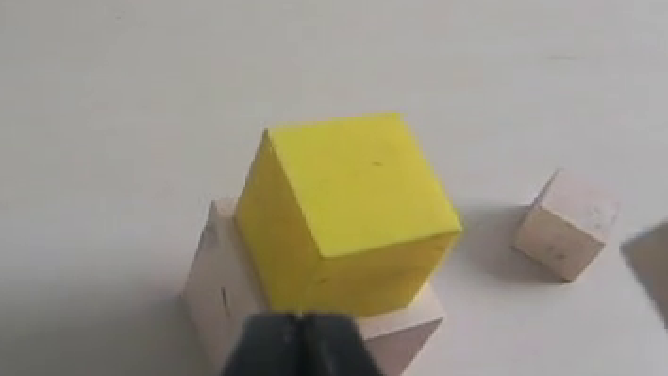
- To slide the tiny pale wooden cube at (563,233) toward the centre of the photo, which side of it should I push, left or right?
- Right
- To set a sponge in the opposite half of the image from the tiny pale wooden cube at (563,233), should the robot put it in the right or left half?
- Left
